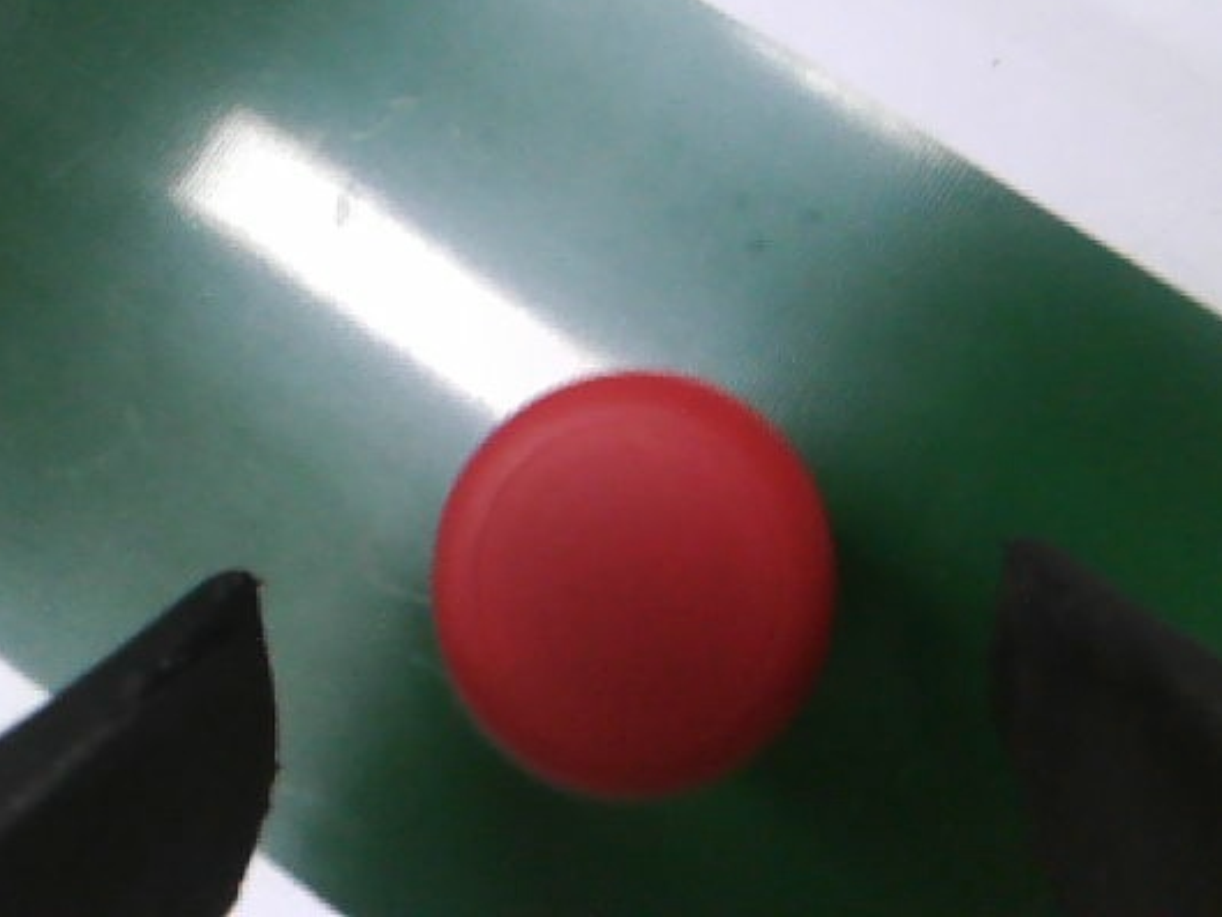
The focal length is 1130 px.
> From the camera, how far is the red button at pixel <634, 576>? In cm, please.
11.5 cm
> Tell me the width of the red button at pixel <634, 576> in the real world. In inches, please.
1.6 in
